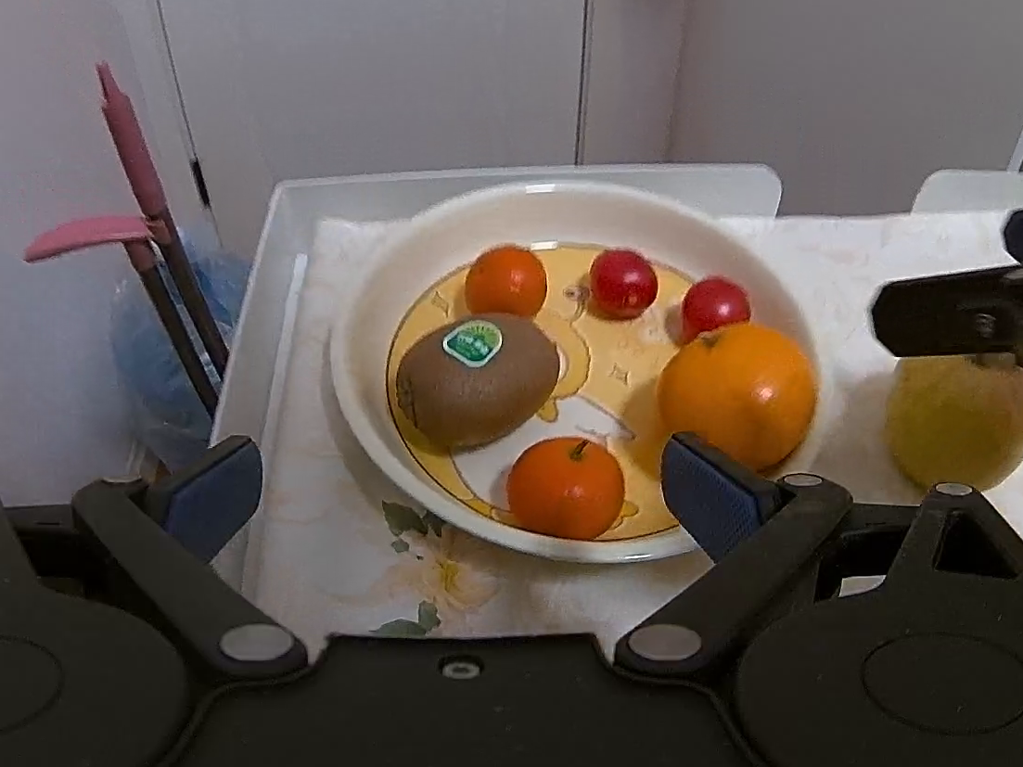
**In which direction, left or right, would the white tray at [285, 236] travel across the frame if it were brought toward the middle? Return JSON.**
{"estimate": "right"}

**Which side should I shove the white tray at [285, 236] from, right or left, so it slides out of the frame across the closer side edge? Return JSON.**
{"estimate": "right"}

